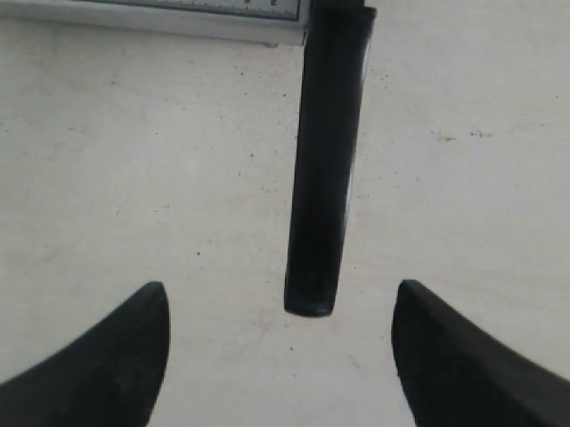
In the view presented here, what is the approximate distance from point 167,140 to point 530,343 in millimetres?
205

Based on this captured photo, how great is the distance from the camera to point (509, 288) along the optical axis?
0.710 ft

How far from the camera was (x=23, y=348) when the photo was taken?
22.7 cm

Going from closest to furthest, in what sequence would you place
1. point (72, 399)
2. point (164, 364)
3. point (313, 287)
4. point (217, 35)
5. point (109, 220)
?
1. point (72, 399)
2. point (164, 364)
3. point (313, 287)
4. point (217, 35)
5. point (109, 220)

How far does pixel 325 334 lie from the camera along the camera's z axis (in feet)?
0.73

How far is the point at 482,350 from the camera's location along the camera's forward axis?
82mm

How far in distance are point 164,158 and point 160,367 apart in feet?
0.41

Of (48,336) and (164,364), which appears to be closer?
(164,364)

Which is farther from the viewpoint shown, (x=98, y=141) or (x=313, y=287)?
(x=98, y=141)

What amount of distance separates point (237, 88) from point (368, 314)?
12.9 cm

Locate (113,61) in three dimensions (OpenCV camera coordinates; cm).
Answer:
(-8.1, -6.4, 21.1)

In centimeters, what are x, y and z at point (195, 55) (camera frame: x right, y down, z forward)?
(-4.2, -6.6, 21.0)

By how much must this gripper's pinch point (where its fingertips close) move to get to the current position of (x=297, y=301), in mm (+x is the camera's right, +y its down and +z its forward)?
(5, 4, 27)

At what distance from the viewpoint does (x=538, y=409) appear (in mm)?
63

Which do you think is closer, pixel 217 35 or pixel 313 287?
pixel 313 287

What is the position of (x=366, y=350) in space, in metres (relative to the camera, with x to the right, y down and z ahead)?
(0.042, 0.078, 0.222)

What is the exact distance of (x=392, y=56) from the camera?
20.7cm

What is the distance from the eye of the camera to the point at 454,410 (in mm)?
84

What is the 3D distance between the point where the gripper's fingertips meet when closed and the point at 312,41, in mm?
80

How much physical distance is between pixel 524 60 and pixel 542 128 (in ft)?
0.11

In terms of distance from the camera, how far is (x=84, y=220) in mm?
219

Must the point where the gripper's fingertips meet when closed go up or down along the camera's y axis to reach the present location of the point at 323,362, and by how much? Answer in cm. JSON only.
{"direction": "down", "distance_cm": 5.3}

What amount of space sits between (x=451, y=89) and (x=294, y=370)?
0.16m

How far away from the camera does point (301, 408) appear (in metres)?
0.23

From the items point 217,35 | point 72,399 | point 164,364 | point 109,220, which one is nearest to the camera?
point 72,399

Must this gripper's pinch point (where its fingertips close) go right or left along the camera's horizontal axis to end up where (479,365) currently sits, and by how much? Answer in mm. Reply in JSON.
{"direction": "right", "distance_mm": 35}

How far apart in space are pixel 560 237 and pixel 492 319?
0.05 meters
